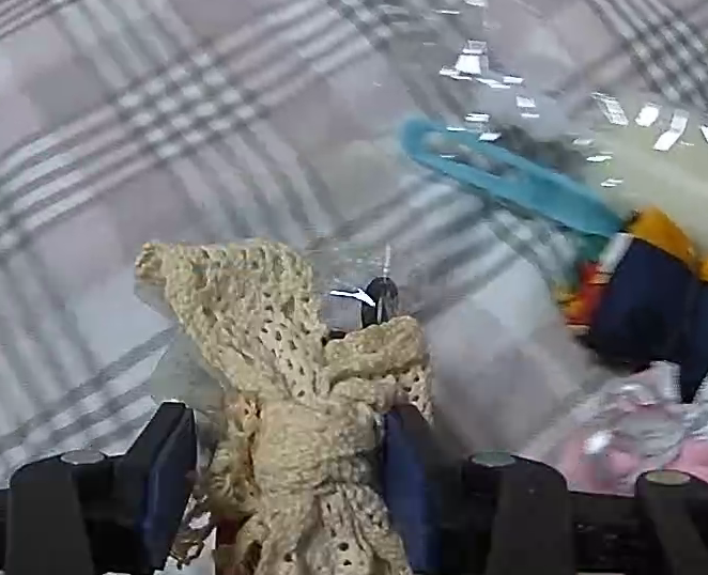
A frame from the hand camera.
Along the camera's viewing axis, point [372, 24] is 29.9 cm out.
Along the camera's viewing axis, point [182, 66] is 28.6 cm out.
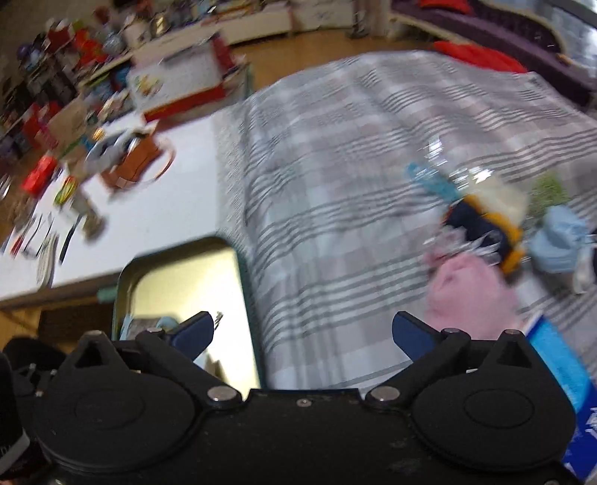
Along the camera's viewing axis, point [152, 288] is 37.4 cm out.
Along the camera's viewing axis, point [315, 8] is 178.9 cm out.
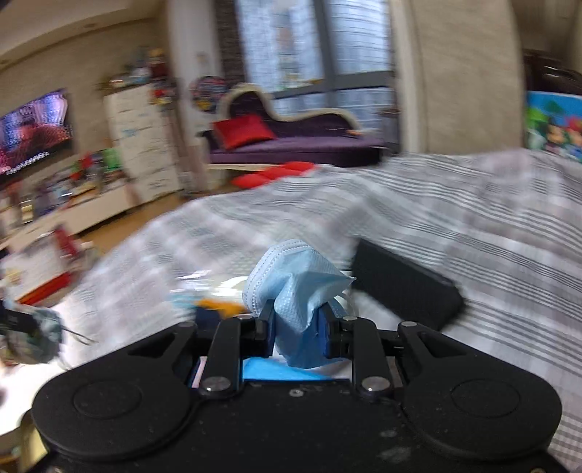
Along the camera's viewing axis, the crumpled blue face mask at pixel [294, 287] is 12.6 cm out.
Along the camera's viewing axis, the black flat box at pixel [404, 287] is 27.8 cm out.
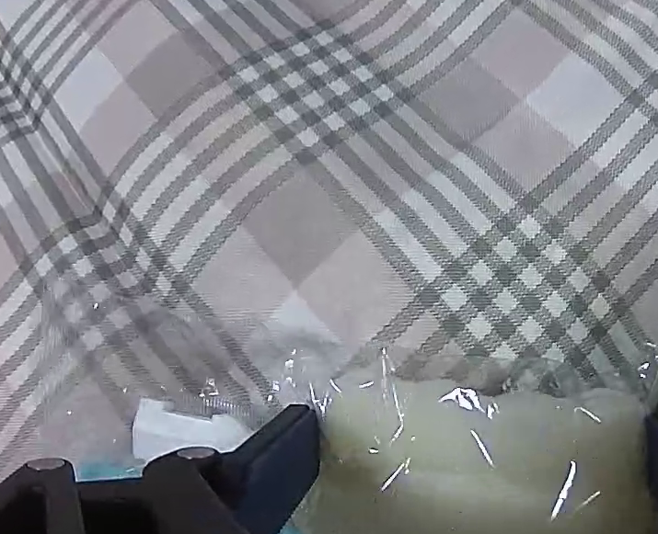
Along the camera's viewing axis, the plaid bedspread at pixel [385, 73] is 21.7 cm out.
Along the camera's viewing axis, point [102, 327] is 19.8 cm out.
